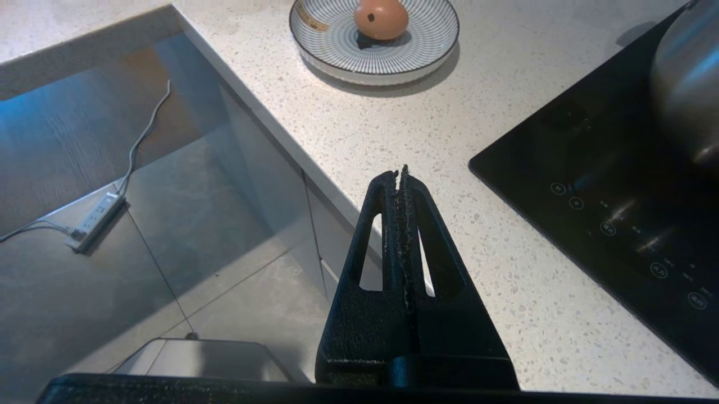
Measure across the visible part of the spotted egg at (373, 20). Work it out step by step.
Physical span ≈ 5.6 cm
Opposite edges: (354, 20), (408, 20)
Span in the image = 408 − 354 = 54 px
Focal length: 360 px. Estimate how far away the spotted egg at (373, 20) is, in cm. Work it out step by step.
Depth = focal length × physical span / span in the image = 360 × 5.6 / 54 = 37.3 cm
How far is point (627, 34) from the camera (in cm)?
43.8
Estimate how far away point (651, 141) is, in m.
0.345
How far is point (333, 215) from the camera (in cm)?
43.8
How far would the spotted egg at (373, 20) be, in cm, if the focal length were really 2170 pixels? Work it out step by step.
Depth = focal length × physical span / span in the image = 2170 × 5.6 / 54 = 225.0 cm
